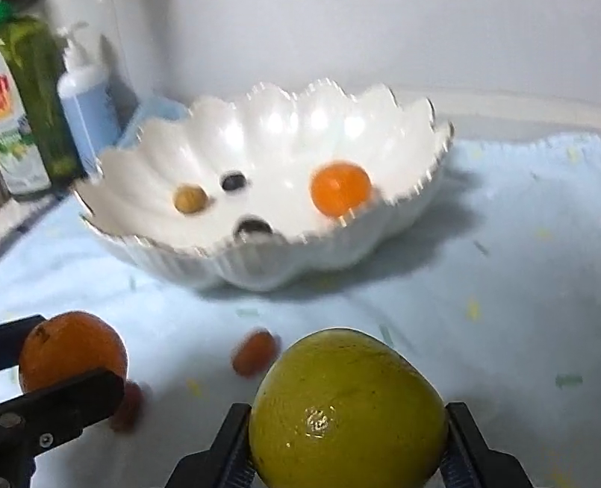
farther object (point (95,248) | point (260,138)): point (260,138)
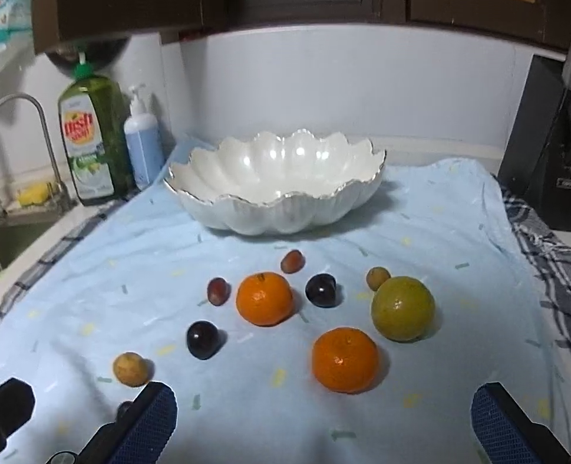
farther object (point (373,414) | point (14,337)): point (14,337)
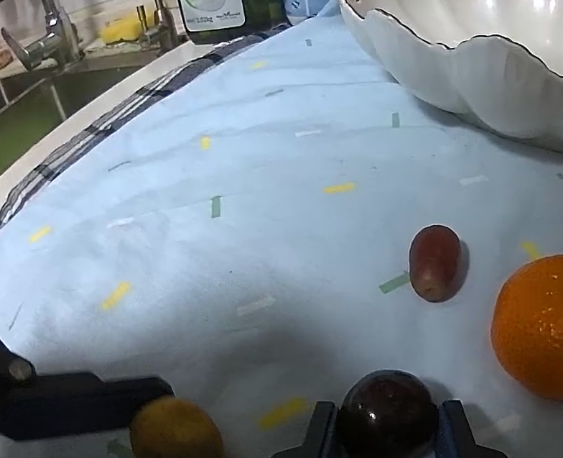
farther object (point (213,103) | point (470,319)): point (213,103)
